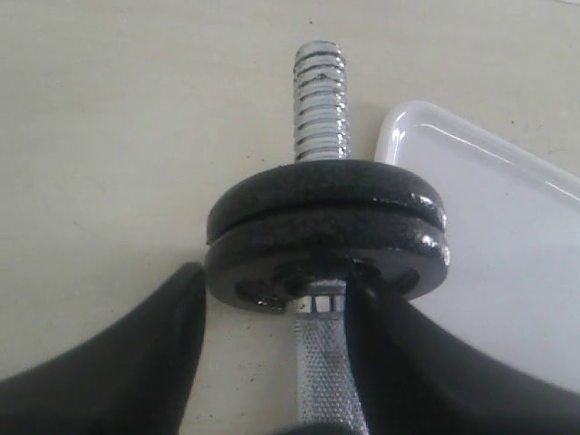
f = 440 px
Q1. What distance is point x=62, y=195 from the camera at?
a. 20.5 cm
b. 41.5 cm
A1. a

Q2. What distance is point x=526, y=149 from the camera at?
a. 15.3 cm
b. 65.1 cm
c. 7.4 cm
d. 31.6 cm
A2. d

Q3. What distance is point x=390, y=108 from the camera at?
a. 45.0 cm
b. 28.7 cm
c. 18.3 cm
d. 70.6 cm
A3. b

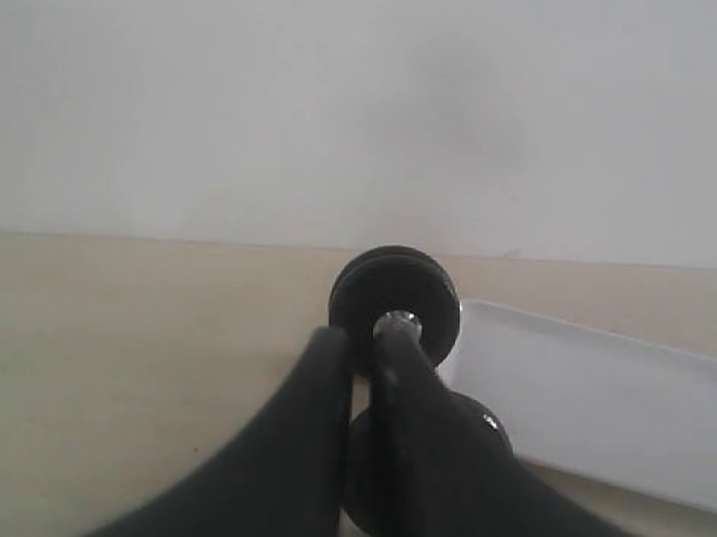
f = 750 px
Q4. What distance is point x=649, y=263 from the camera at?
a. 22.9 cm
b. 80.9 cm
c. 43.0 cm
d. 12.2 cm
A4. b

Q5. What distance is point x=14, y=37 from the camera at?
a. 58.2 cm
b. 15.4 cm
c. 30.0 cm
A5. a

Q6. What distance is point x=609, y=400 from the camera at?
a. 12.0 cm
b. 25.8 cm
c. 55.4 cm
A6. c

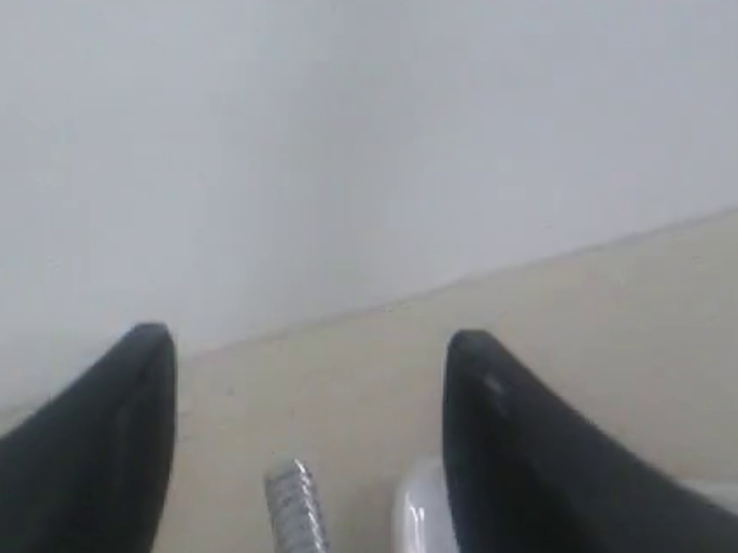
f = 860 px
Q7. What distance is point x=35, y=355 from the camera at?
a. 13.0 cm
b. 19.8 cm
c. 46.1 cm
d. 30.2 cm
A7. c

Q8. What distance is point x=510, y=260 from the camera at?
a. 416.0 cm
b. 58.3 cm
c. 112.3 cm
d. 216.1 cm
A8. b

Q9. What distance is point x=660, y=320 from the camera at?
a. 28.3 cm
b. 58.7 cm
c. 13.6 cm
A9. b

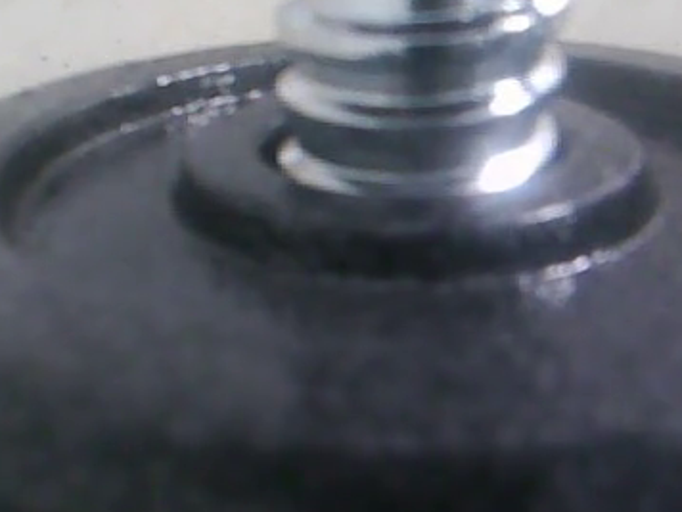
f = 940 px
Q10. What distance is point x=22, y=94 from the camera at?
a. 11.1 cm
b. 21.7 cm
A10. b

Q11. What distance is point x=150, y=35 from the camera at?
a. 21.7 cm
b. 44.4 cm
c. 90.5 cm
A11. a

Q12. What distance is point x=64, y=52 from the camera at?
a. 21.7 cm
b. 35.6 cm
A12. a

